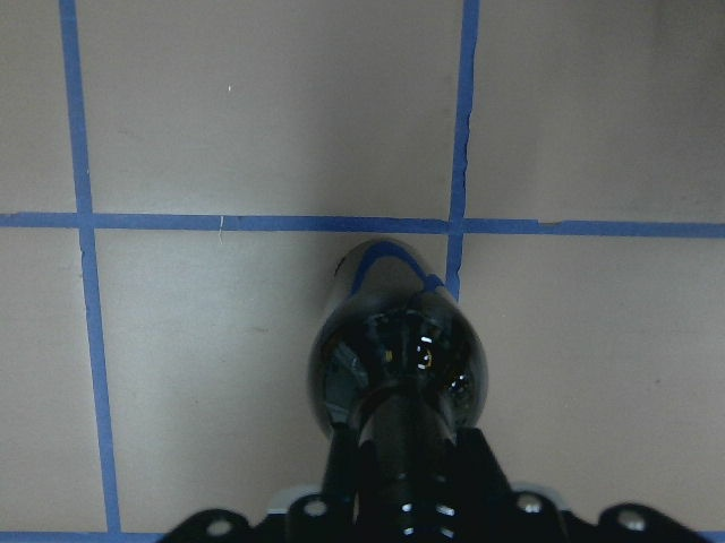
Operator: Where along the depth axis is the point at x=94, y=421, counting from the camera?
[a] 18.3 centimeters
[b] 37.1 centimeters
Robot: b
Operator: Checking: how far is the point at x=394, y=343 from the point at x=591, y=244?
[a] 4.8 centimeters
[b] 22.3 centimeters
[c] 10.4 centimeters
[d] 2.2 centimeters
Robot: b
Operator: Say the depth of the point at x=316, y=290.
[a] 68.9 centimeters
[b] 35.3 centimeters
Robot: b
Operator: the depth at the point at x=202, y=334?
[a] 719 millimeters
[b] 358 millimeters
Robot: b
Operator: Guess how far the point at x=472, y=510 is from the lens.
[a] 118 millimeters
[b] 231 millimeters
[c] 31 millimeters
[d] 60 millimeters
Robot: a
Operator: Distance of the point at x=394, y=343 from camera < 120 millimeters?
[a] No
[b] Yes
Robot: a
